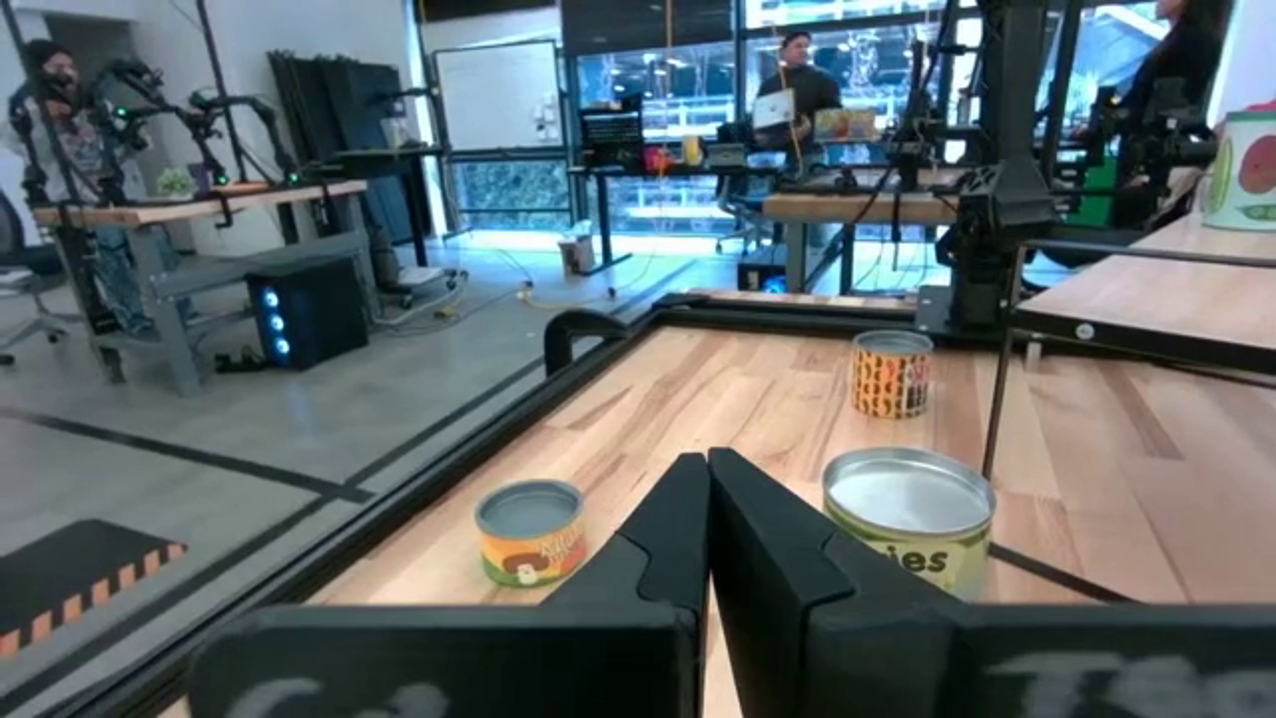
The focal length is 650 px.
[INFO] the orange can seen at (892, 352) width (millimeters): 60
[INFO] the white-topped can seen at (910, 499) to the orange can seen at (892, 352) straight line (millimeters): 289
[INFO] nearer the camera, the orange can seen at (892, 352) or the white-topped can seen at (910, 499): white-topped can
